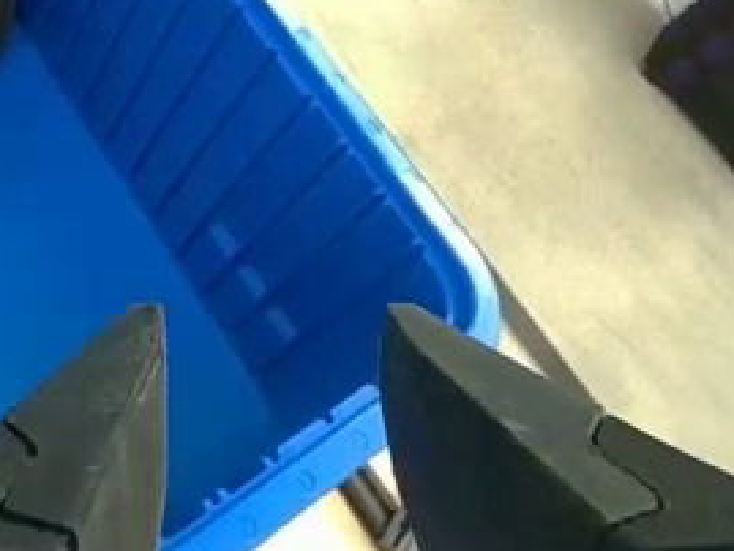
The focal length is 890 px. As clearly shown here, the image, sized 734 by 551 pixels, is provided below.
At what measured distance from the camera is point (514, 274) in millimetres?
2103

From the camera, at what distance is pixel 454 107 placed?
2.25m

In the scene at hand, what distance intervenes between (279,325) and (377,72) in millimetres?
1697

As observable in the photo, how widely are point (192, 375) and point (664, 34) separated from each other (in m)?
2.47

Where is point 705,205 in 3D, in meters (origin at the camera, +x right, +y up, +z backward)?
(0.896, 0.197, -2.588)

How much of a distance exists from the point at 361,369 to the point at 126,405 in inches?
17.08

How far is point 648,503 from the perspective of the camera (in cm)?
6.9

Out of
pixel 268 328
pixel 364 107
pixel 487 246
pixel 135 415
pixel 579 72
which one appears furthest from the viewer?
pixel 579 72

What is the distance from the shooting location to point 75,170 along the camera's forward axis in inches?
23.01

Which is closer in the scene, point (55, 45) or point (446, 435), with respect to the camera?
point (446, 435)

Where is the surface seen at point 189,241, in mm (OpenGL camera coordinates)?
(-117, 22, -579)

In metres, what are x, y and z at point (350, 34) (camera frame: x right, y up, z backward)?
(-0.043, 0.599, -2.189)

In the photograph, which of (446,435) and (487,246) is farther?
(487,246)

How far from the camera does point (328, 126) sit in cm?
46.5

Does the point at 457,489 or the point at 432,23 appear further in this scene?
the point at 432,23

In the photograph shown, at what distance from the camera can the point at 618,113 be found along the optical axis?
8.506ft

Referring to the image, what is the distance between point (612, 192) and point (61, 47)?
2013mm

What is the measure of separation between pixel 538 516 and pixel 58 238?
531mm

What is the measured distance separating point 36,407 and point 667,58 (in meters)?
2.83

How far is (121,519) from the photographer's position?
0.07 metres

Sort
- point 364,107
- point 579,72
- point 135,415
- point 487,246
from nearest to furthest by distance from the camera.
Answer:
1. point 135,415
2. point 364,107
3. point 487,246
4. point 579,72

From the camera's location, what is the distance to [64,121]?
59.5 centimetres

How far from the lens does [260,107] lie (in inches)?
19.32
